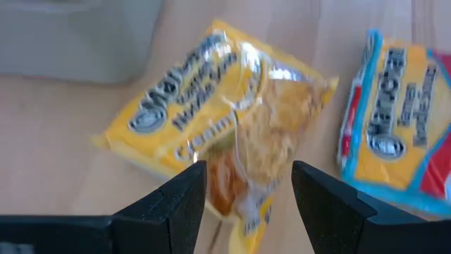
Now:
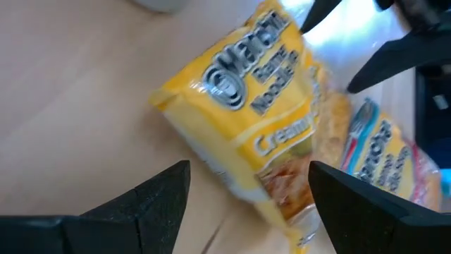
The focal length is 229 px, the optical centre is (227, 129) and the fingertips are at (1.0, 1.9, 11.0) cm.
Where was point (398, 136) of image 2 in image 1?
[421, 56]
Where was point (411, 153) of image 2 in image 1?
[442, 69]
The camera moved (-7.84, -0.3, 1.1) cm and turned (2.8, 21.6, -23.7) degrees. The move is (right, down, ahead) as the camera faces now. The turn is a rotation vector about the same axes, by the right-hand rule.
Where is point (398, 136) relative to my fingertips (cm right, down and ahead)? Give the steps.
Same point in image 1: (421, 56)
Lens distortion: small
Without the rotation = (421, 56) rotated by (-2.8, -21.6, 23.7) degrees = (313, 132)
Disparity in x = 313 - 398 = -85 px
Pixels from centre = 313 - 227 = 86 px
Depth = (focal length × move right - pixels from centre × move ahead) / disparity = (229 × (-7.84) - 86 × 1.1) / (-85) = (-1795.36 - 94.6) / (-85) = -1889.96 / (-85) = 22.2 cm
Right of the camera ≈ 16.8 cm
Down from the camera ≈ 0.7 cm
From the fingertips = (right, down, depth) - fingertips = (16.8, 0.7, 22.2) - (1.0, 1.9, 11.0) = (15.8, -1.2, 11.2) cm
Between the fingers? no
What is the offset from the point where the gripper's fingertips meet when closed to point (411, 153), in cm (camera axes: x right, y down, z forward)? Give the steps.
Same point in image 1: (442, 69)
Lens distortion: small
Without the rotation = (442, 69) rotated by (-2.8, -21.6, 23.7) degrees = (321, 148)
Disparity in x = 321 - 411 = -90 px
Pixels from centre = 321 - 227 = 94 px
Depth = (focal length × move right - pixels from centre × move ahead) / disparity = (229 × (-7.84) - 94 × 1.1) / (-90) = (-1795.36 - 103.4) / (-90) = -1898.76 / (-90) = 21.1 cm
Right of the camera ≈ 17.2 cm
Down from the camera ≈ 2.2 cm
From the fingertips = (right, down, depth) - fingertips = (17.2, 2.2, 21.1) - (1.0, 1.9, 11.0) = (16.2, 0.3, 10.1) cm
Between the fingers? no
